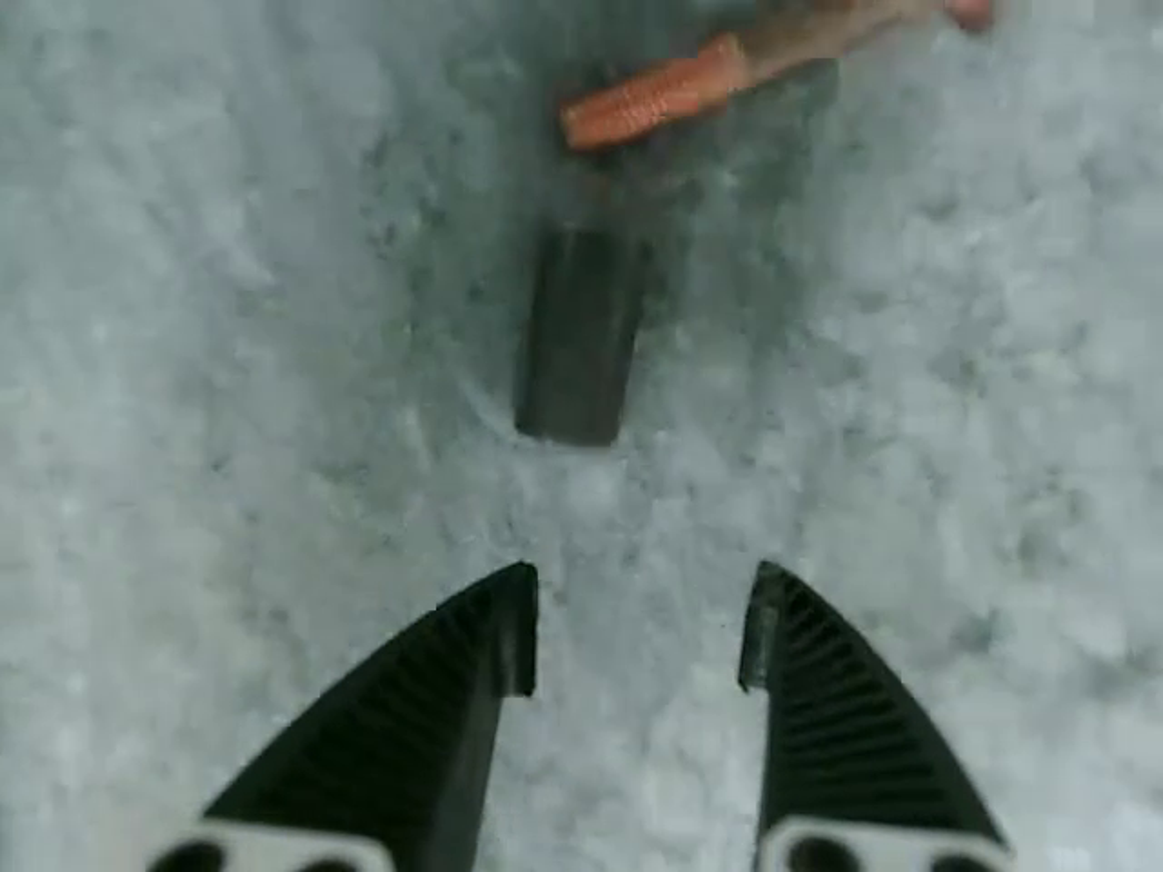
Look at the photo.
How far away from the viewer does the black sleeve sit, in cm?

13.1 cm

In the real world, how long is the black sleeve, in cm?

3.5 cm

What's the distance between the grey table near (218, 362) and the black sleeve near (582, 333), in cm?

6.3 cm

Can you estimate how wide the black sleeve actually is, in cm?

1.8 cm

